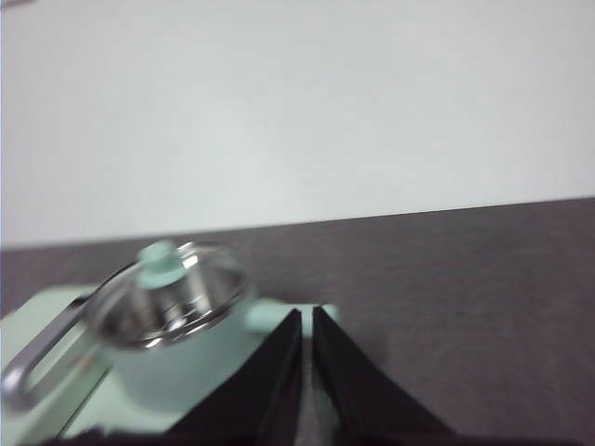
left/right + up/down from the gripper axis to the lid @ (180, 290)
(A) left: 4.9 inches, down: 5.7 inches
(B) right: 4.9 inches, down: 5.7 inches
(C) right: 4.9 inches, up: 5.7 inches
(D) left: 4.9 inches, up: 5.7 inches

(A) left: 4.9 inches, down: 5.7 inches

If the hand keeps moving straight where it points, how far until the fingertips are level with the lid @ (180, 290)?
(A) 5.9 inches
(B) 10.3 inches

(B) 10.3 inches

